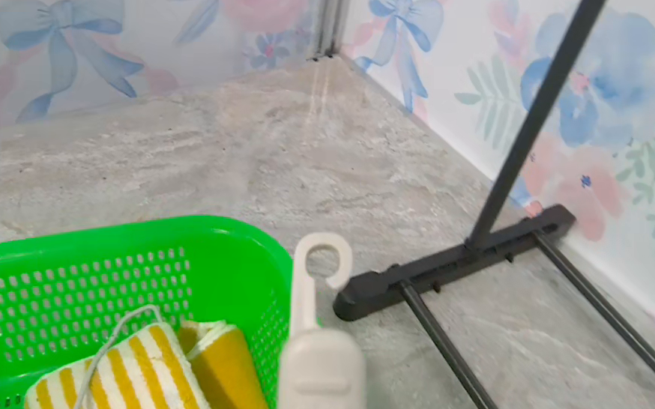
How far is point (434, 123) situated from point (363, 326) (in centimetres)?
36.8

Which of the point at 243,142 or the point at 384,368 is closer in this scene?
the point at 384,368

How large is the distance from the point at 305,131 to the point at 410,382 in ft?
1.114

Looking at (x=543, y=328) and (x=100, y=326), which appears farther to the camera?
(x=543, y=328)

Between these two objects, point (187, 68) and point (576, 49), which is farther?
point (187, 68)

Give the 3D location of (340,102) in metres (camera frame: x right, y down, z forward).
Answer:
(0.017, -0.128, 0.711)

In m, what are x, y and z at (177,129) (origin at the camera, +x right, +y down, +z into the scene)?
(-0.177, -0.080, 0.608)

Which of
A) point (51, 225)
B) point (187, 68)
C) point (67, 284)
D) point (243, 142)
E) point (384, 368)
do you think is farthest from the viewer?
point (187, 68)

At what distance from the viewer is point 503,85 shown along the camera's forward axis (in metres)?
0.629

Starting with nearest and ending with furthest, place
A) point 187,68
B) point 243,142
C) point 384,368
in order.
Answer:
1. point 384,368
2. point 243,142
3. point 187,68

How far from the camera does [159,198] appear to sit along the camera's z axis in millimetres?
521

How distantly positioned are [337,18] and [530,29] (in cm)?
32.6

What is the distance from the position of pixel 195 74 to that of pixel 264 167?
0.247m

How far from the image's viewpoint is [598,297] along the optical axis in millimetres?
508

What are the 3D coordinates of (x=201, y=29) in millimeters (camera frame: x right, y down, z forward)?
(-173, -221, 720)

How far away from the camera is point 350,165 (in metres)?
0.614

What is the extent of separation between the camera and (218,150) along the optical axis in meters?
0.593

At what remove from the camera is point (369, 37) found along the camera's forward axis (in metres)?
0.793

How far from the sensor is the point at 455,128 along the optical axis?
0.700 meters

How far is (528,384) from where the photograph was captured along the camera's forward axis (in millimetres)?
434

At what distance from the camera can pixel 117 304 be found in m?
0.365

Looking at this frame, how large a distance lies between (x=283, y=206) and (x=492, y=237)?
0.735ft

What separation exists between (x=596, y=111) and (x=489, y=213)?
0.179 m
